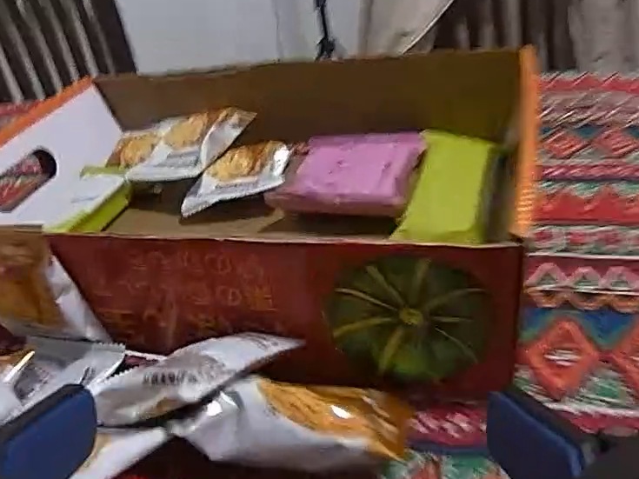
- If a sonar at the camera pinged, whose echo would come back first, the pink packet at (354, 169) or the silver-and-gold packet at (302, 426)?
= the silver-and-gold packet
- If this image were a map with north pointing up, which of the pink packet at (354, 169) or the silver-and-gold packet at (302, 426) would lie further north?
= the pink packet
- If the pink packet at (354, 169) and the silver-and-gold packet at (302, 426) swapped places, would the pink packet at (354, 169) look bigger to the camera afterward?
= yes
